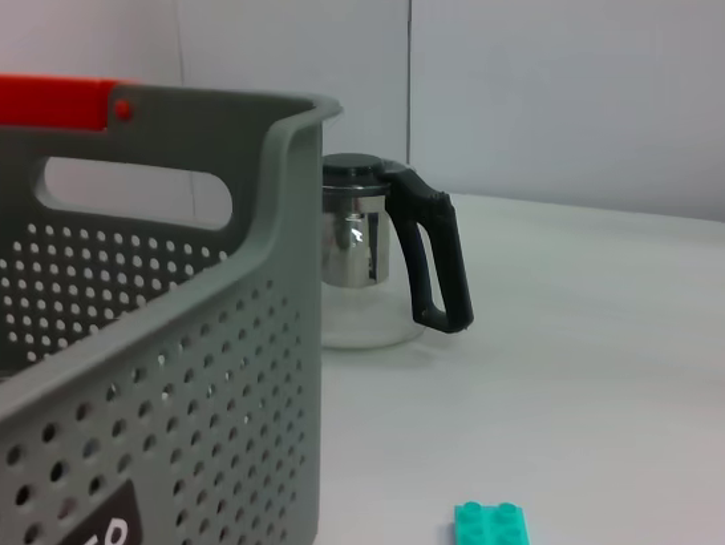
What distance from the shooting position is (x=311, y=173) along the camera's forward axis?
28.9cm

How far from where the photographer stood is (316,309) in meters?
0.315

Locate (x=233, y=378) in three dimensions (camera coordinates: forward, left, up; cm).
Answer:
(25.7, 4.1, -3.3)

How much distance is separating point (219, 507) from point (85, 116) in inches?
7.95

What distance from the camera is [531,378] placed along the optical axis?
50.4cm

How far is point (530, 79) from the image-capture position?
2.798 ft

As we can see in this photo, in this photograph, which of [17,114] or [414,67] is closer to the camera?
[17,114]

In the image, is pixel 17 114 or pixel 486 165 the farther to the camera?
pixel 486 165

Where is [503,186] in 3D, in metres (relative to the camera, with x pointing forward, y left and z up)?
(0.906, -0.159, 0.097)

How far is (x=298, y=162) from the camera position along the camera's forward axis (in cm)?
27.2

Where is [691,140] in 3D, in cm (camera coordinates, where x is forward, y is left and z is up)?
(81.5, -33.1, 13.3)

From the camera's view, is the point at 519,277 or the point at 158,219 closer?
the point at 158,219

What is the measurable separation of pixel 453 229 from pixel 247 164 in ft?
0.623

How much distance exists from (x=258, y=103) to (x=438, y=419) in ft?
0.711

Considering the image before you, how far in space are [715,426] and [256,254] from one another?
0.318 metres

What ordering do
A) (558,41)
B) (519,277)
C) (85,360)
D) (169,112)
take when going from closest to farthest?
(85,360) < (169,112) < (519,277) < (558,41)

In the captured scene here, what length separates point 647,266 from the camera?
0.691 metres

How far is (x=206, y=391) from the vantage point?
24.3cm

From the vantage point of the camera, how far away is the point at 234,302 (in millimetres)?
251

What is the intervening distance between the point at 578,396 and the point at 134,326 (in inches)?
13.44

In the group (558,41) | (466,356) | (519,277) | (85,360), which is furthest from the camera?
(558,41)

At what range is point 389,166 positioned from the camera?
0.522m

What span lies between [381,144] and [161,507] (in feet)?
2.412
